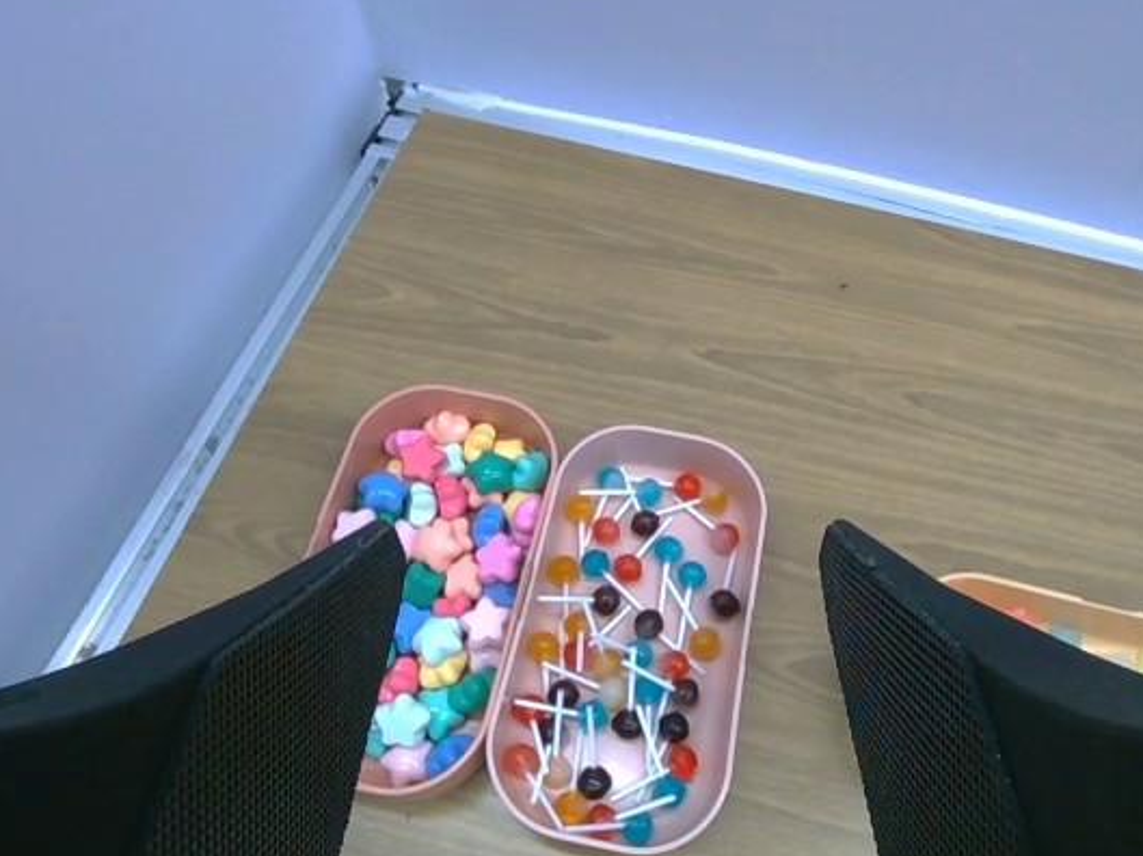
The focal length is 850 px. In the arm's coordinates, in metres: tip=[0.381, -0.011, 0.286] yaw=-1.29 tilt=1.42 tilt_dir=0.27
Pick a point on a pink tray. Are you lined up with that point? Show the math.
Pink tray: pixel (413, 405)
Spot straight below the gripper: (597, 780)
Offset right in the picture ≈ -0.098 m
Offset up in the picture ≈ 0.176 m
Picture right, in the arm's axes = (cos(yaw), sin(yaw)) = (cos(-1.29), sin(-1.29)) = (0.277, -0.961)
Picture up, in the arm's axes = (-sin(yaw), cos(yaw)) = (0.961, 0.277)
Move = offset right · picture right + offset up · picture up = -0.098 · (0.277, -0.961) + 0.176 · (0.961, 0.277) = (0.142, 0.143) m
Goal = tip + move = (0.381, -0.011) + (0.142, 0.143) = (0.523, 0.132) m
Distance to move = √(0.142² + 0.143²) = 0.202 m
Lined up (within 0.02 m)? 0.202 ≥ 0.02, so no
